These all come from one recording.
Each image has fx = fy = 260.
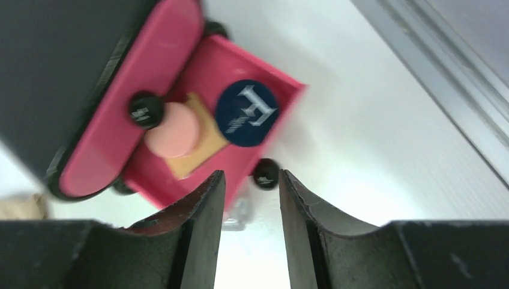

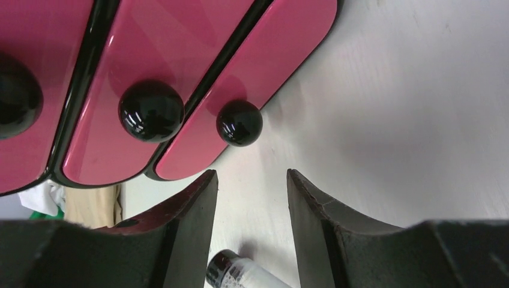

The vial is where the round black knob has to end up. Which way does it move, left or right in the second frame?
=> right
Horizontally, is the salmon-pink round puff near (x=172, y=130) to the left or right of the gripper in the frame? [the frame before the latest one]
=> left
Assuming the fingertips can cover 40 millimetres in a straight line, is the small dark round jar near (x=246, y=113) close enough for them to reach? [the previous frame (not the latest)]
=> Nope.
